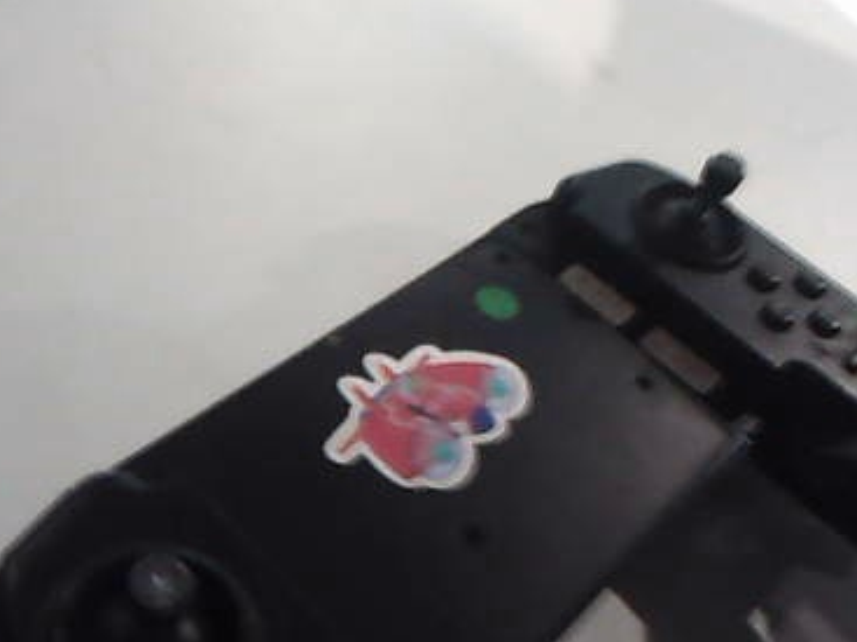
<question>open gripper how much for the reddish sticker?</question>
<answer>Around 36 millimetres</answer>
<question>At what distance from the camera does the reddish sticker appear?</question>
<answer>Around 227 millimetres</answer>
